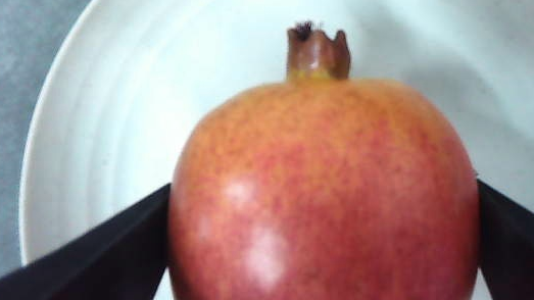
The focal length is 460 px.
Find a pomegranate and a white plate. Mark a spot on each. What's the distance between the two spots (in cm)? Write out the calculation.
Pomegranate: at (324, 212), depth ≈ 8.4 cm
White plate: at (457, 0), depth ≈ 15.5 cm
Offset in the image plane ≈ 6.9 cm
Depth offset = 15.5 - 8.4 = 7.1 cm
Total distance = √(offset in the image plane² + depth offset²) = √(6.9² + 7.1²) = 9.9 cm
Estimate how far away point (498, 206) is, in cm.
10.8
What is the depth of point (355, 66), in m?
0.160
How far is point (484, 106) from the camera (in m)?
0.151
